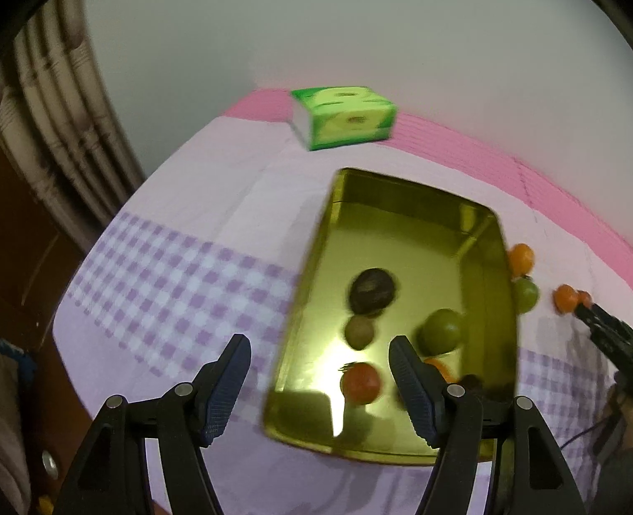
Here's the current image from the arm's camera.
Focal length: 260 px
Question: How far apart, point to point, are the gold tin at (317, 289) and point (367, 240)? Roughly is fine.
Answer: 7 cm

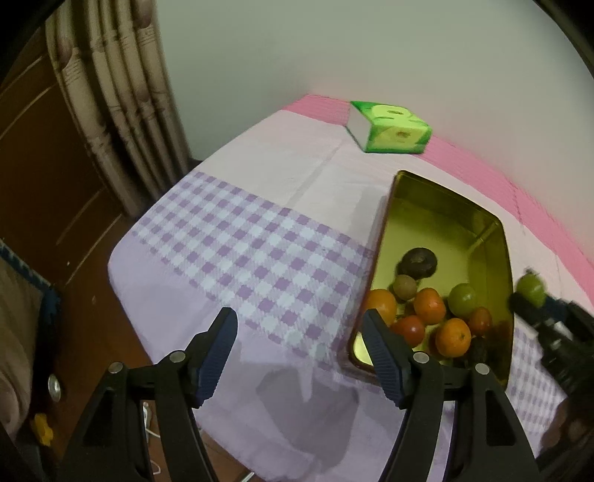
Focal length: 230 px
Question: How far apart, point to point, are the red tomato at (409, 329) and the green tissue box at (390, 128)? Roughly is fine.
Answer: 30 cm

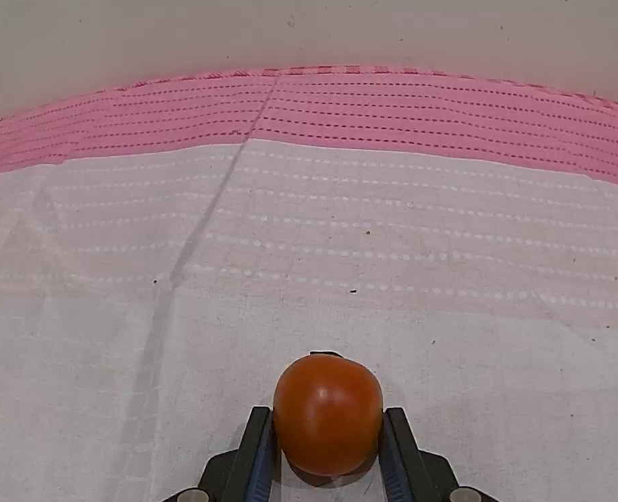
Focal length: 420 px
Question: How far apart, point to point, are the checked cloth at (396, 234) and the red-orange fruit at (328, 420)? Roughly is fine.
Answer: 11 cm

